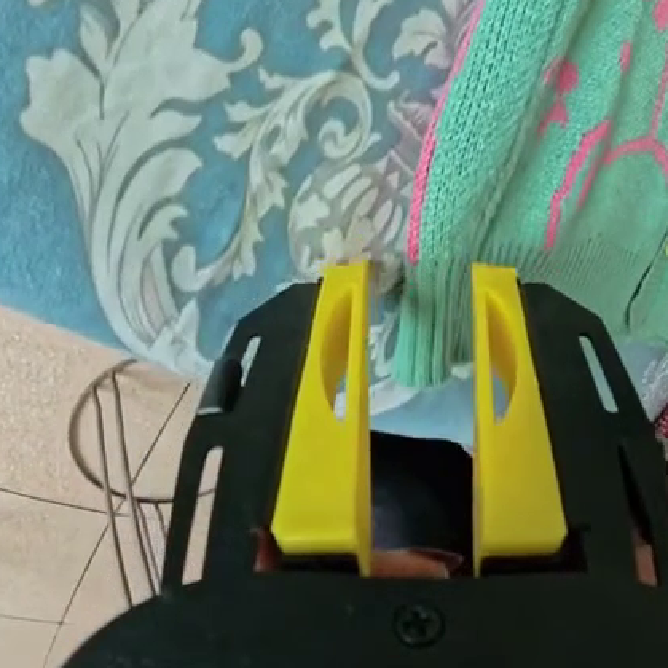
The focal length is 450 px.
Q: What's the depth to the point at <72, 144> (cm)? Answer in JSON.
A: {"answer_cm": 16.7}
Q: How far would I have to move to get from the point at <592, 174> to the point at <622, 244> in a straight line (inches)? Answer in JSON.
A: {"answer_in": 6.4}
